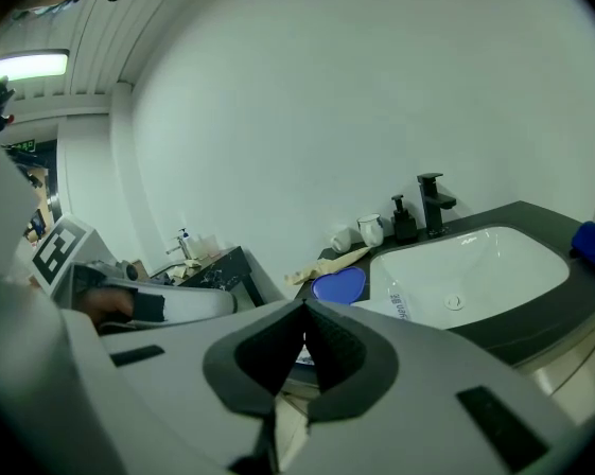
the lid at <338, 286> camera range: 305 mm
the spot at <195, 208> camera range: 859 mm
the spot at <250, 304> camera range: 871 mm
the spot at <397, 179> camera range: 433 mm
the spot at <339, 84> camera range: 382 mm
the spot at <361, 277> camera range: 292 mm
